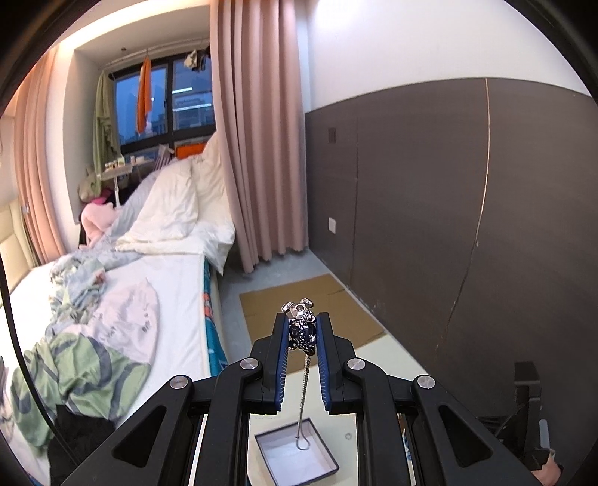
**Question:** Find the depth of the spot at pixel [372, 334].
**Answer:** 115.6 cm

**Question:** Where along the depth axis is the spot at pixel [190, 332], counting from the camera?
**Answer:** 60.7 cm

**Question:** Please compute the straight-line distance between the spot at pixel [372, 334] and the spot at pixel [228, 171].
**Answer:** 131.5 cm

**Question:** i need the depth for the spot at pixel [228, 171]
**Answer:** 136.2 cm

**Question:** Estimate how far from the lens the spot at pixel [260, 93] is.
**Answer:** 127.4 cm

